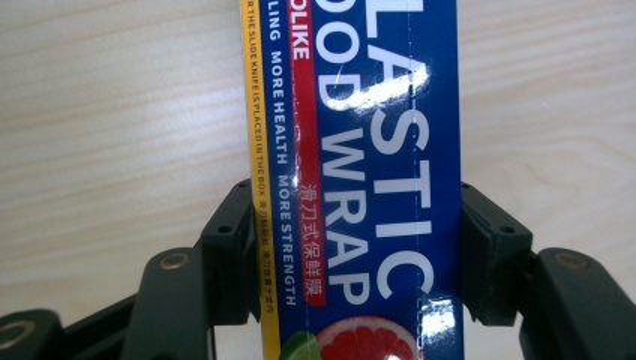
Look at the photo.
Along the viewing direction, how far away is the plastic wrap box at [360, 150]? Use centimetres.
8.1 cm
By how much does the camera's distance to pixel [50, 197] exceed its distance to pixel [374, 305]? Use centimetres.
4.6 cm
If I'm looking through this camera, how far away is pixel [596, 234]? Use centimetres.
16.3 cm
Determine whether pixel [522, 120] is positioned at a distance of less than 6.7 cm from the camera.
nope
How much distance separates the camera from pixel [366, 81]? Use centimetres.
8.0 cm
